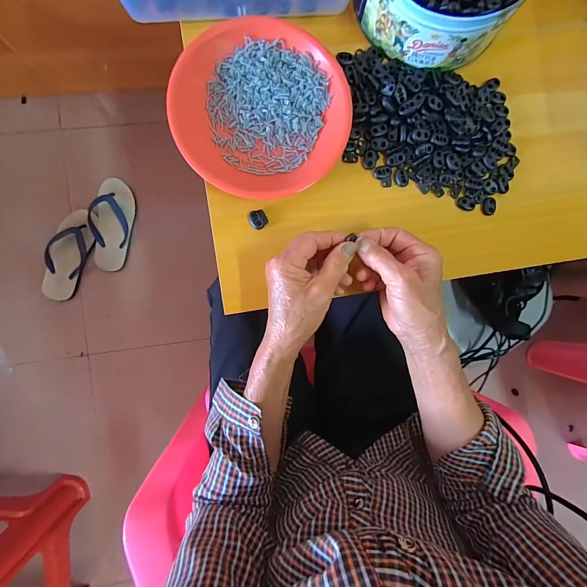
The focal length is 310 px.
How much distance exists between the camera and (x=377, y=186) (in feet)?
1.23

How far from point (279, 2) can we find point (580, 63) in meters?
0.38

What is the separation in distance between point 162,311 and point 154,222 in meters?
0.24

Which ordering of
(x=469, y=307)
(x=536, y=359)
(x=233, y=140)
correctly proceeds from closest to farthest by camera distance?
(x=233, y=140) < (x=469, y=307) < (x=536, y=359)

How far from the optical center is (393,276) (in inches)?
11.52

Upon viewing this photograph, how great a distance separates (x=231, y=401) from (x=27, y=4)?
2.663ft

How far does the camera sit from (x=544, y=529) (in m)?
0.28

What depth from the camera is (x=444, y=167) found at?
0.37m

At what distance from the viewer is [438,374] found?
1.042 feet

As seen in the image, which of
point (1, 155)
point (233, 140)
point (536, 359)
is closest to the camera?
point (233, 140)

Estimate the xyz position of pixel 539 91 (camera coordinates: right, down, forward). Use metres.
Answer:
(0.312, -0.256, 0.393)

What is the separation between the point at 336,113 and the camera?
13.92 inches

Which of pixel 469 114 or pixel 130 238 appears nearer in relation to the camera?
pixel 469 114

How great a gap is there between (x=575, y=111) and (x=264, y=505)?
61.2 cm

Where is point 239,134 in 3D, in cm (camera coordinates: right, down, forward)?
(-6.2, -18.3, 35.7)

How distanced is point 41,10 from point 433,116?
754 millimetres

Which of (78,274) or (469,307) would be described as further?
(78,274)

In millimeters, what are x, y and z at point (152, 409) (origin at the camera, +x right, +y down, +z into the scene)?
(-370, 304, 816)

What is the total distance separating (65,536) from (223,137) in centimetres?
91.3

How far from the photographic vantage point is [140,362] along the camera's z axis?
821 mm

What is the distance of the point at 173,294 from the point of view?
0.85 metres

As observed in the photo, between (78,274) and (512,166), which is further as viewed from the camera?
(78,274)

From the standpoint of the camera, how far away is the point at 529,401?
90.8 cm
